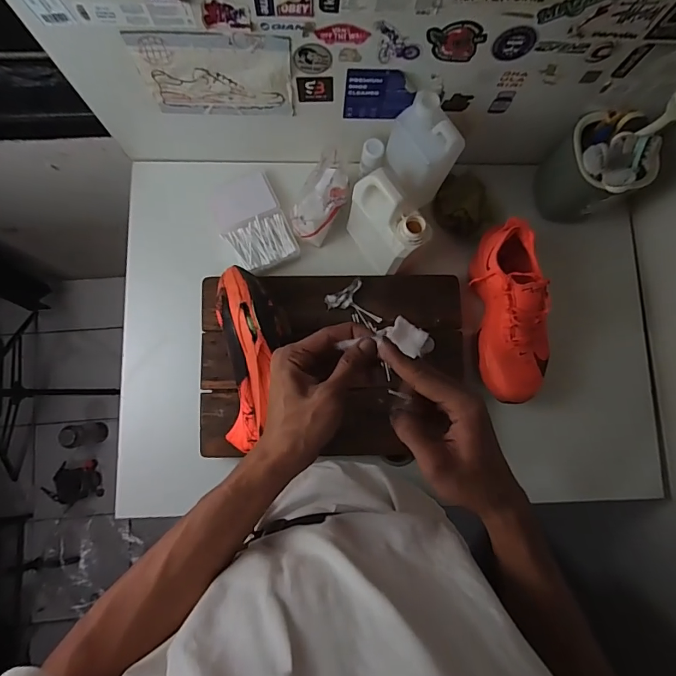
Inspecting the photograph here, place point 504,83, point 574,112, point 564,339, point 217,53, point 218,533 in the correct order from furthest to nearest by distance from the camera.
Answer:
point 564,339, point 574,112, point 504,83, point 217,53, point 218,533

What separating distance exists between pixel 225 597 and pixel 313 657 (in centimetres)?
9.8

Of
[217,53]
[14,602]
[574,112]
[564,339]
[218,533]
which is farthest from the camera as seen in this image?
[14,602]

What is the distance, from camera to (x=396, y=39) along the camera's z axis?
507mm

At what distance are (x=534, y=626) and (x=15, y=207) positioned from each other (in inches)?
49.90

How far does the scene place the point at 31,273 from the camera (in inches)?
53.05

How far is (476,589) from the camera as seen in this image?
308 mm

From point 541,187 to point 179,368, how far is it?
720 millimetres

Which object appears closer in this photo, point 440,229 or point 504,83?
point 504,83

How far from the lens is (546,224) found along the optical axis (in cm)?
77.0

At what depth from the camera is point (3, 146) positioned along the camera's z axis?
0.764 m

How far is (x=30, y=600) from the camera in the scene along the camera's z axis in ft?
4.278

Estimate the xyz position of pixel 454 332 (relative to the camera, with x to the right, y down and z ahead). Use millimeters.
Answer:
(188, -8, 689)

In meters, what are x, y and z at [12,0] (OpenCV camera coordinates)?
(-0.344, -0.357, 0.452)

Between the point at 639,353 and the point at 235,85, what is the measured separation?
2.566 ft

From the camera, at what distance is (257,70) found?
0.548 meters

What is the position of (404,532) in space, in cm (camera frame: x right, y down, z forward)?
(5.7, 16.6, 36.5)

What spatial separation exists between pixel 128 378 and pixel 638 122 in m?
0.872

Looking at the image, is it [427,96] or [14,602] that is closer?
[427,96]

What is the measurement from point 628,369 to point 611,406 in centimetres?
7.3

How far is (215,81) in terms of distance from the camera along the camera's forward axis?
1.859ft

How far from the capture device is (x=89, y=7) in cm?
46.1

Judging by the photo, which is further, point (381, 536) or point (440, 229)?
point (440, 229)
